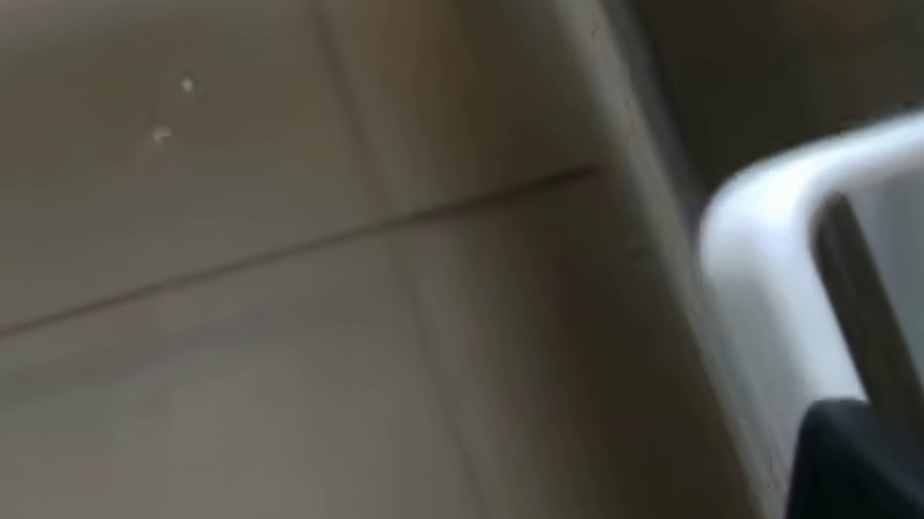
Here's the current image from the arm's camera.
For the fingers to line up with the white handle @ (775,251), the hand should shift 0.05 metres to the right.
The forward distance from the fingertips along the tool axis to the white handle @ (775,251) is 0.03 metres.
